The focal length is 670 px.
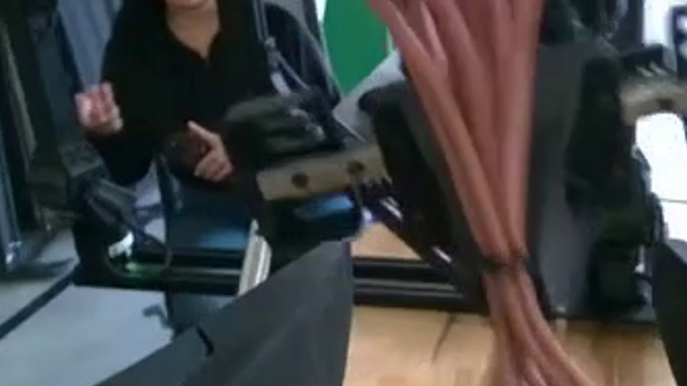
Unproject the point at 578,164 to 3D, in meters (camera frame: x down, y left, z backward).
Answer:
(-0.008, -0.070, -0.190)

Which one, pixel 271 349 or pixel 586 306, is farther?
pixel 586 306

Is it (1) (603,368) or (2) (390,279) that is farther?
(2) (390,279)

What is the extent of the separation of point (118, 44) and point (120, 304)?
5.626 ft

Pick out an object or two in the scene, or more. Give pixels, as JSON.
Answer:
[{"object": "pink cable", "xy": [469, 89]}]

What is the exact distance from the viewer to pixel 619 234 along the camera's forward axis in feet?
2.084

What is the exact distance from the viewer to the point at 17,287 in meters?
2.758

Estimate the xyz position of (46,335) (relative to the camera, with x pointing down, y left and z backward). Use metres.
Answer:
(0.469, 0.972, -2.436)

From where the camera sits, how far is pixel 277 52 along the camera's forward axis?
0.688 metres

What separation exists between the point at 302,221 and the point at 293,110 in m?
0.040

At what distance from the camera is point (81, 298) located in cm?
262.6

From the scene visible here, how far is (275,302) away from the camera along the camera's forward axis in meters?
0.085

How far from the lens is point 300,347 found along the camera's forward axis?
8.2cm

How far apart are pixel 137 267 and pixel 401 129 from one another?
0.737 m

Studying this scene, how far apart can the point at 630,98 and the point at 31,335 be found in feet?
8.409

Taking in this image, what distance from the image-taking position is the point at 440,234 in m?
0.209

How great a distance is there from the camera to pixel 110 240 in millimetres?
877
